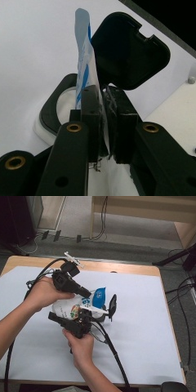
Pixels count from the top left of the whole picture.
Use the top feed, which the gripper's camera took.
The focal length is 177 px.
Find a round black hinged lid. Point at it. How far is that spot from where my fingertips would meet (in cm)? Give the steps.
Where the fingertips would meet: pixel (99, 108), depth ≈ 11.2 cm
Round black hinged lid: pixel (131, 49), depth ≈ 17.3 cm
Ahead = object depth - fingertip depth = 17.3 - 11.2 = 6.1 cm
Right of the fingertips ≈ 3.7 cm
Down from the fingertips ≈ -5.4 cm
Distance = √(ahead² + right² + down²) = √(6.1² + 3.7² + (-5.4)²) = 8.9 cm
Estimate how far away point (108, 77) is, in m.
0.208
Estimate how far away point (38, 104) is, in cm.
26.3
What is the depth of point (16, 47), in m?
0.282
